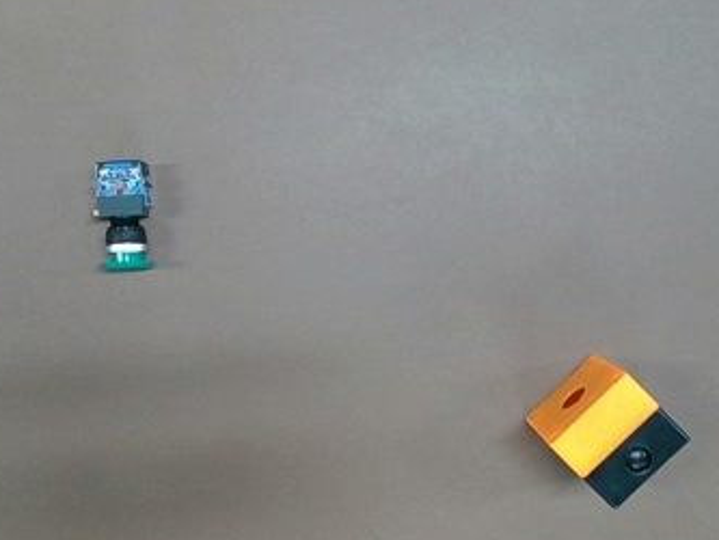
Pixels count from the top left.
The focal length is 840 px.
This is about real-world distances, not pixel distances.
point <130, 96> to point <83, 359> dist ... 20.3 cm.
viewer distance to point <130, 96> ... 61.5 cm.
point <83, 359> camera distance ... 62.9 cm.
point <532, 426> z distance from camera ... 62.4 cm.
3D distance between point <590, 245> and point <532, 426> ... 14.2 cm.
